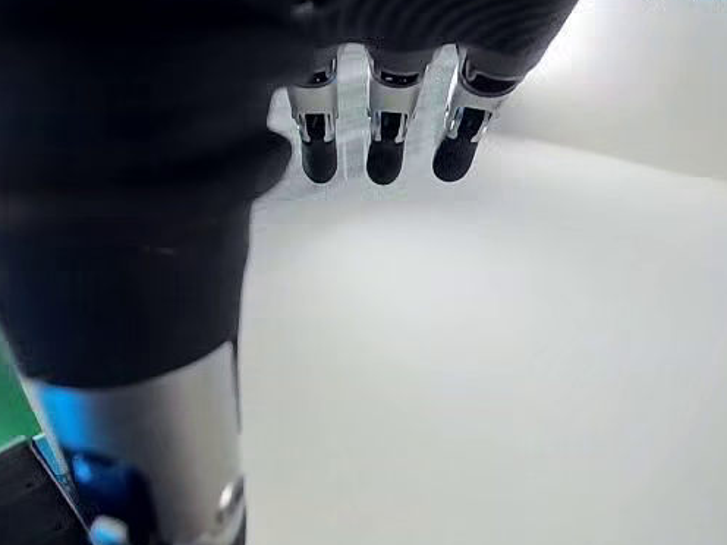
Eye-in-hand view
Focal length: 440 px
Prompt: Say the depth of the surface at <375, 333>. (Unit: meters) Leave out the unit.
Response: 0.861

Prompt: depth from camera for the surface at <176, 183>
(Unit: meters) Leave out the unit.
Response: 0.062

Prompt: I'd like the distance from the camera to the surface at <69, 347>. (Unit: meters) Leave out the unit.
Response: 0.070

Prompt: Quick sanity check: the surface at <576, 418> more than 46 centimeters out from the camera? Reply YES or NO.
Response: YES

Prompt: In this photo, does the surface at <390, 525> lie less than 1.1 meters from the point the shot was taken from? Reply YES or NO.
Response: YES

